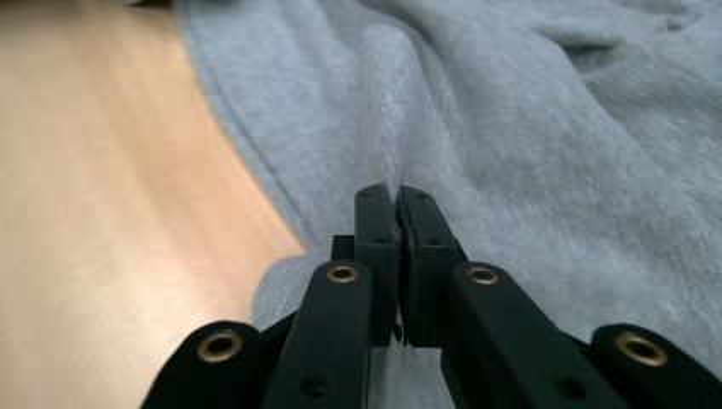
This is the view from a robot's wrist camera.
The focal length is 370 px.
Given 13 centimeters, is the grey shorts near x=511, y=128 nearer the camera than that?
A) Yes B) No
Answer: B) No
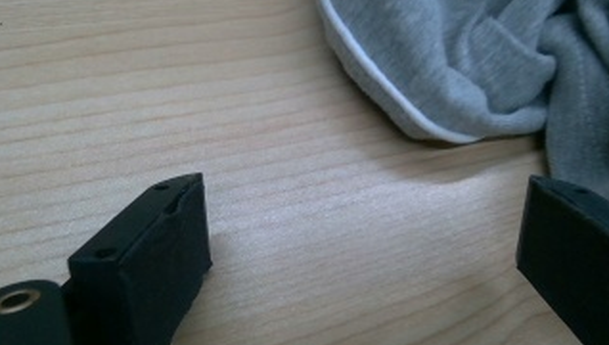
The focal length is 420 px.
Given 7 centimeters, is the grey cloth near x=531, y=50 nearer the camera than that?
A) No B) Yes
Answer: A) No
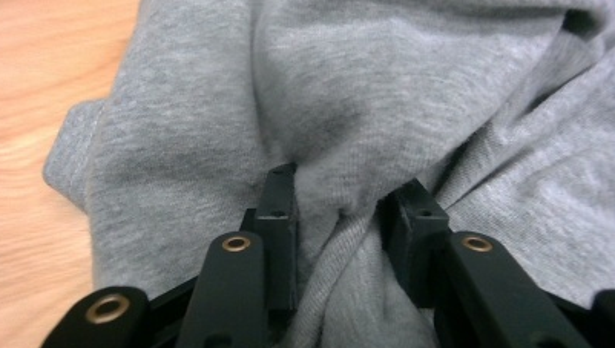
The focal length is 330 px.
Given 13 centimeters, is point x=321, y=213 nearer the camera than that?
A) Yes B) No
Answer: A) Yes
